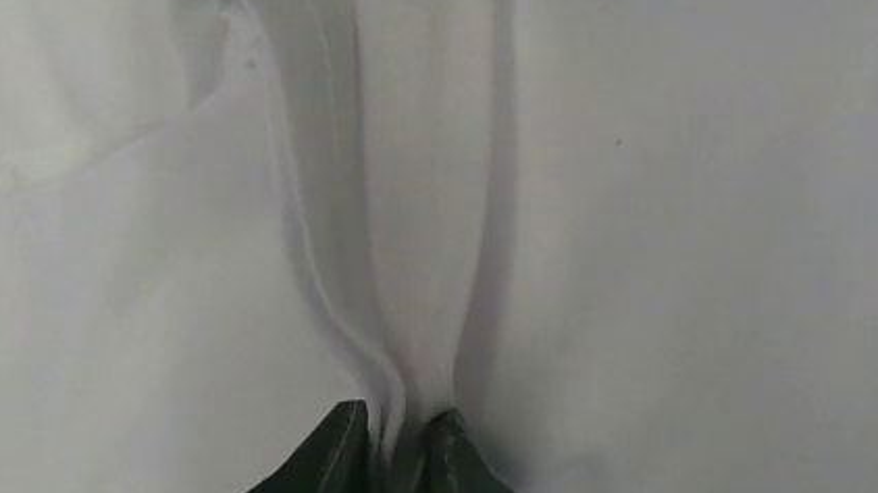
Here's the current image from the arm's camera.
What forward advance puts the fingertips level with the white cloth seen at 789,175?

3.4 cm.

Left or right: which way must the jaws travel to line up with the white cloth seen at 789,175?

Right.

